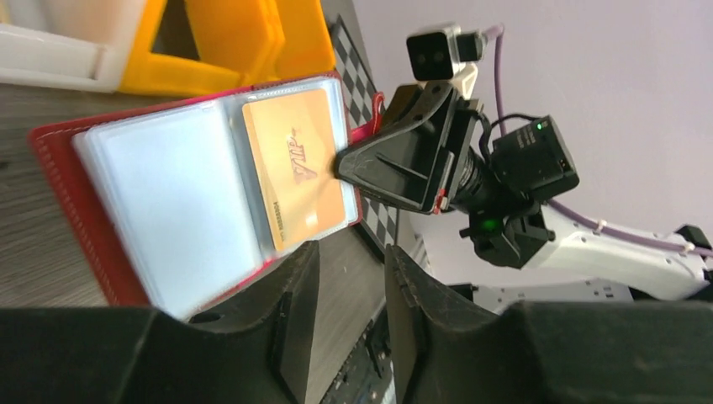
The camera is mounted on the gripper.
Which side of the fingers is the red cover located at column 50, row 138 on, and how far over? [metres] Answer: 0.106 meters left.
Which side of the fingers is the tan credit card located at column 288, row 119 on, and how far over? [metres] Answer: 0.034 meters left.
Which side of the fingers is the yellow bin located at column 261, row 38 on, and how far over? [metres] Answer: 0.077 meters left.
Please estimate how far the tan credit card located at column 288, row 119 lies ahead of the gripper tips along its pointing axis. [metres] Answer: About 0.083 meters.
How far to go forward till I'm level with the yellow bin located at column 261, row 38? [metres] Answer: About 0.222 meters.
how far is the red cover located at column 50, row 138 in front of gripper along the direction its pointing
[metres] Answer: About 0.019 meters.
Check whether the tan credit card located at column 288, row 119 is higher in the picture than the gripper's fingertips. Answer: Yes.
